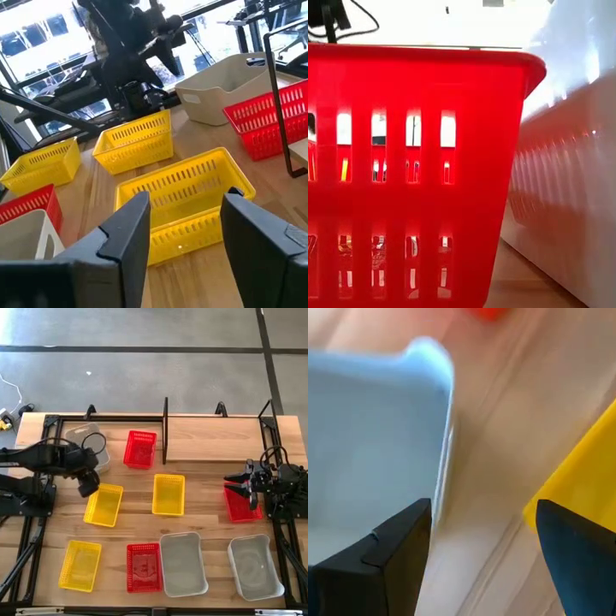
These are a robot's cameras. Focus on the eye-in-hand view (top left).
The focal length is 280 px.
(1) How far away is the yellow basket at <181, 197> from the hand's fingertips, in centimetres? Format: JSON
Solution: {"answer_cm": 28.0}
